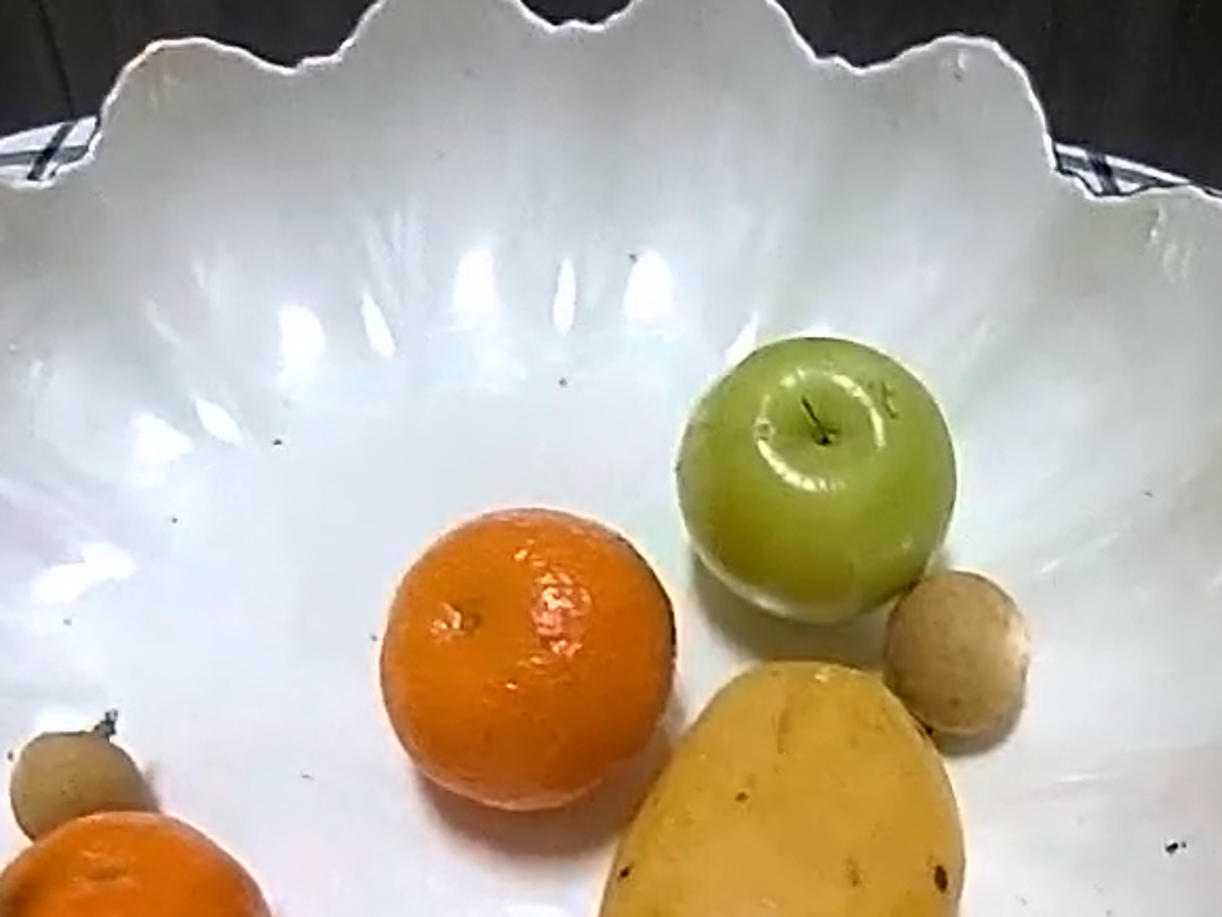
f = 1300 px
Operator: Measuring sideways from the yellow fruit at 801,816, which edge of the frame, right or left, could a ruler reach in the shortest distance?
Robot: right
Operator: To centre the yellow fruit at 801,816 by extending the frame, which side should I extend, left or right?
Robot: right
Operator: If the green apple is the target, which direction of camera turn would correct the aim, right or left?
Robot: right
